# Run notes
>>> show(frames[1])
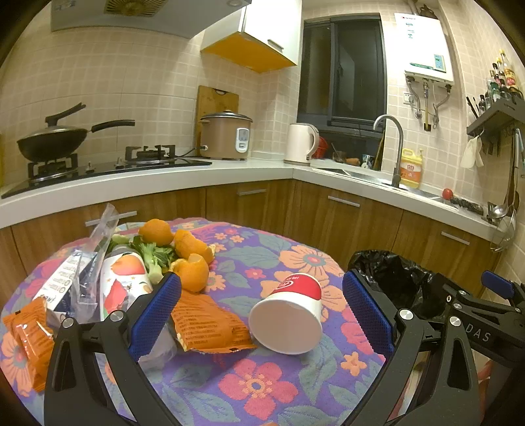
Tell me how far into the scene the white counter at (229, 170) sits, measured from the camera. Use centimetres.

64.2cm

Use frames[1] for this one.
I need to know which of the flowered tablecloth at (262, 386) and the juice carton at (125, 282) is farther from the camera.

the juice carton

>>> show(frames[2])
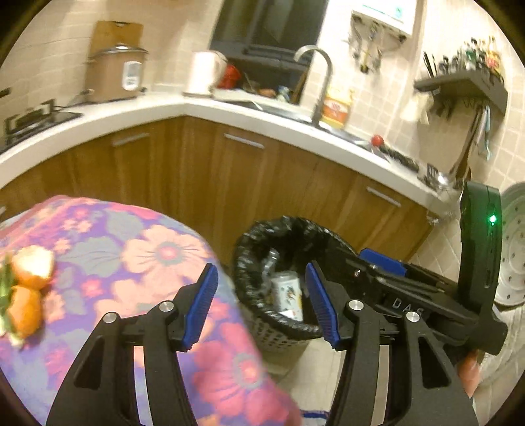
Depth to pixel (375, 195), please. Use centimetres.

58.7cm

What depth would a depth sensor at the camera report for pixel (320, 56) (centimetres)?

82.3cm

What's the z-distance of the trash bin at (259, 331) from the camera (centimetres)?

36.6cm

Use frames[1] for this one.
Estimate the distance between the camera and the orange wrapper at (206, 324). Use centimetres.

15.1cm

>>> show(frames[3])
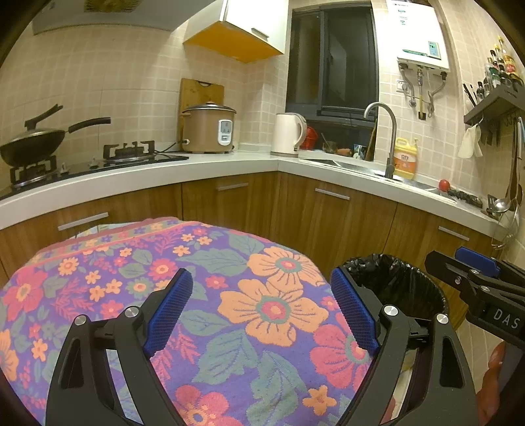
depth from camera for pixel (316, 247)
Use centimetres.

84.1cm

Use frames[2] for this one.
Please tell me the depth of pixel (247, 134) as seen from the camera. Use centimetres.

63.1cm

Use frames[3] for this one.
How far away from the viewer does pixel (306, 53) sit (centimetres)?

123.1cm

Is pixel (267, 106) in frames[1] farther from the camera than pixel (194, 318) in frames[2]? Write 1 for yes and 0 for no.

1

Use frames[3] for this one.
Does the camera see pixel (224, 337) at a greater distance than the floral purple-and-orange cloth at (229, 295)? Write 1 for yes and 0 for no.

0

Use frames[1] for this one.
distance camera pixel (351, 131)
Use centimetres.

123.9cm

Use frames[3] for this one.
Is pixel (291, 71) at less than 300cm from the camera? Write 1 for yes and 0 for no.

1

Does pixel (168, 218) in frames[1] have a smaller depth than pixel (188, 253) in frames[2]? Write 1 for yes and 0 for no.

0

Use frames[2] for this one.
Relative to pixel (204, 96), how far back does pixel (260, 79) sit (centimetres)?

25.0cm

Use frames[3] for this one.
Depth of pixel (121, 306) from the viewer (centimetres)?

18.4cm

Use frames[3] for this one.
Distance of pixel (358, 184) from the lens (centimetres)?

65.2cm

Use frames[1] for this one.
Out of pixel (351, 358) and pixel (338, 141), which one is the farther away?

pixel (338, 141)

